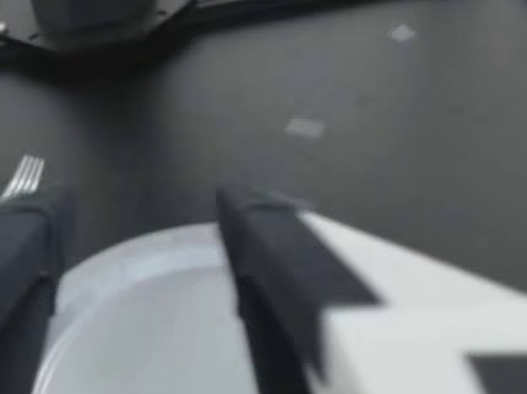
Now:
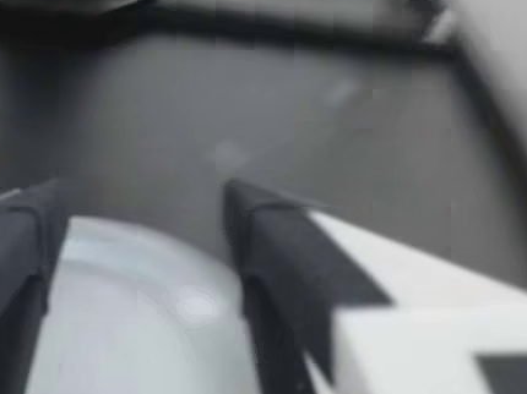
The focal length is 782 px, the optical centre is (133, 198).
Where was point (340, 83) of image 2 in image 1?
[399, 28]
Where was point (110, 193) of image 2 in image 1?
[196, 199]
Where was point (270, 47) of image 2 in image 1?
[319, 14]
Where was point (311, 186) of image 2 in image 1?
[393, 137]
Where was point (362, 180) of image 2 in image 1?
[444, 116]
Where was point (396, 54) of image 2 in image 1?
out of view
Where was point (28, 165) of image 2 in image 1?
[113, 195]
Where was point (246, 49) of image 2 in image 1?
[297, 23]
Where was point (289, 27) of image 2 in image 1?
out of view
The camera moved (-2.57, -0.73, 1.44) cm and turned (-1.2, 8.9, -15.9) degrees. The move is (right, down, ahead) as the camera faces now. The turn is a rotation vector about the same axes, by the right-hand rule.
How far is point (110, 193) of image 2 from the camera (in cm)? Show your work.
In image 1: (196, 199)
Lens distortion: small
Without the rotation = (196, 199) rotated by (1.2, -8.9, 15.9) degrees = (75, 183)
Parallax in x = 75 - 110 = -35 px
Pixels from centre = 75 - 133 = -58 px
Depth = (focal length × move right - pixels from centre × move ahead) / parallax = (782 × (-2.57) - (-58) × 1.44) / (-35) = (-2009.74 - (-83.52)) / (-35) = -1926.22 / (-35) = 55.0 cm
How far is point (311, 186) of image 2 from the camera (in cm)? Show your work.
In image 1: (393, 137)
Lens distortion: small
Without the rotation = (393, 137) rotated by (1.2, -8.9, 15.9) degrees = (274, 178)
Parallax in x = 274 - 311 = -37 px
Pixels from centre = 274 - 133 = 141 px
Depth = (focal length × move right - pixels from centre × move ahead) / parallax = (782 × (-2.57) - 141 × 1.44) / (-37) = (-2009.74 - 203.04) / (-37) = -2212.78 / (-37) = 59.8 cm
